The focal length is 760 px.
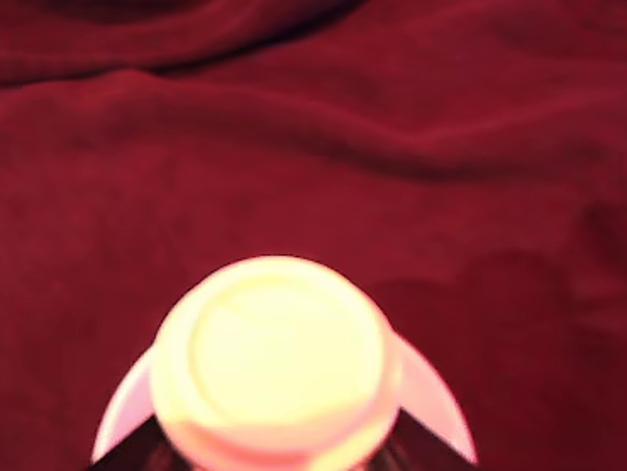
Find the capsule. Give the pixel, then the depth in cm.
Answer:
(275,370), 10.6 cm

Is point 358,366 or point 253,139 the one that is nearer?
point 358,366

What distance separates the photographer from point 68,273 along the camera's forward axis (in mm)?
273

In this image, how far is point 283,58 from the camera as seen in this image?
330 mm

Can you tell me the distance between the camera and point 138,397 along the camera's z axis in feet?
0.568

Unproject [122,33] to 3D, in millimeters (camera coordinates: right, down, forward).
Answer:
(-82, -88, 326)

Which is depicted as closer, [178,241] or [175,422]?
[175,422]

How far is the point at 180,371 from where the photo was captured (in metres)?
0.104

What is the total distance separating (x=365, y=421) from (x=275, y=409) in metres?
0.012

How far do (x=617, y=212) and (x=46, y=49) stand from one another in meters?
0.238

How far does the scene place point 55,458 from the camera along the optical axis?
0.236 meters

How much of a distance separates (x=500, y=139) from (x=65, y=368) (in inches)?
7.24

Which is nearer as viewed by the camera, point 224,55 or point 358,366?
point 358,366

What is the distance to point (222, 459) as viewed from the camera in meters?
0.100

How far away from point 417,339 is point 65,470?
12.4 centimetres

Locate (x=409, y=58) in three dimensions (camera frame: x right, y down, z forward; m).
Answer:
(0.040, -0.075, 0.332)

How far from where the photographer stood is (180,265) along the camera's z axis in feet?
0.912

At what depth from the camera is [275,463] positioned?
10.0 cm
